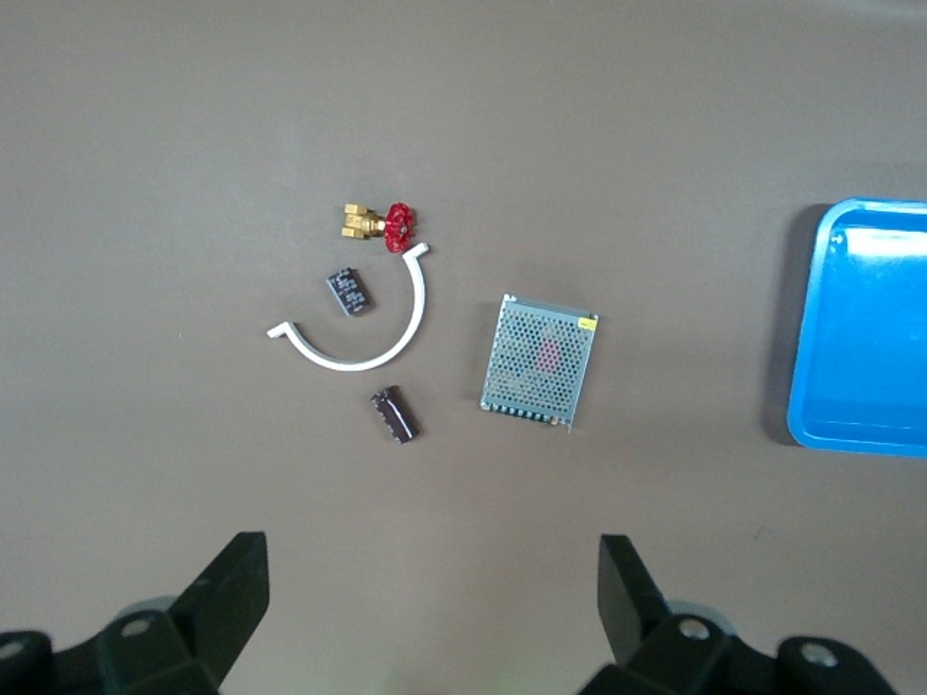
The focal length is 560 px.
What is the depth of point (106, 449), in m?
0.664
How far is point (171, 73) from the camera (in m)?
0.600
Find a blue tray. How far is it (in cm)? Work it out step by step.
Position in the image: (858, 401)
Edges: (857, 199), (857, 452)
Size in pixels = 452 - 199 = 253 px
Actual size: about 26.5 cm
Depth = focal length * actual size / size in pixels = 560 * 26.5 / 253 = 58.7 cm
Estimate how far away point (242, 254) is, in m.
0.625
